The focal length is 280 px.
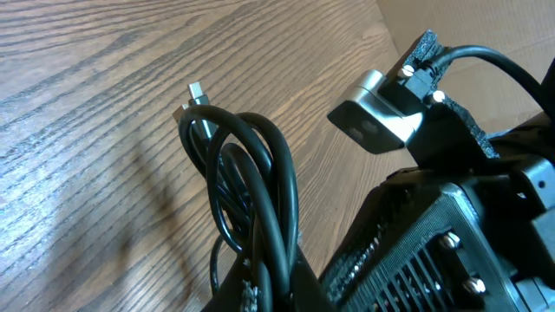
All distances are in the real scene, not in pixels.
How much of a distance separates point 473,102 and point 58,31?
94.1 cm

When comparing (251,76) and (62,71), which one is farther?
(251,76)

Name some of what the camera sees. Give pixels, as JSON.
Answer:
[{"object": "silver plug", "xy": [197, 92]}]

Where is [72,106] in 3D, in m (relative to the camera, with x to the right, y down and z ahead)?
(-0.124, -0.030, 0.168)

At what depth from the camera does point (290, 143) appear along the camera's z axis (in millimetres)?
325

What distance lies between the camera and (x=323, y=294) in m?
0.062

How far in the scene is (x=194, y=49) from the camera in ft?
0.821

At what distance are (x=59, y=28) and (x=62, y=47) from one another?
0.042 feet

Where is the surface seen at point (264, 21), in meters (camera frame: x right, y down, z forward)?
(-0.016, -0.166, 0.344)

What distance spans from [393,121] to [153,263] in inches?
6.64

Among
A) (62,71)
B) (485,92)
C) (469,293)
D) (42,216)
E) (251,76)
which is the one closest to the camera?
(469,293)

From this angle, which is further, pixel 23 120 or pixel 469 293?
pixel 23 120

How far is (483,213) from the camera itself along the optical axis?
11.8 cm

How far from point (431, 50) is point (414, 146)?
0.167 feet

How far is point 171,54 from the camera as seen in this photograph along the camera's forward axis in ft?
0.757

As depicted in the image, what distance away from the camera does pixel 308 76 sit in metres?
0.391

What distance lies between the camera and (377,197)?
164 millimetres

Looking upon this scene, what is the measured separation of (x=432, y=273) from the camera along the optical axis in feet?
0.397
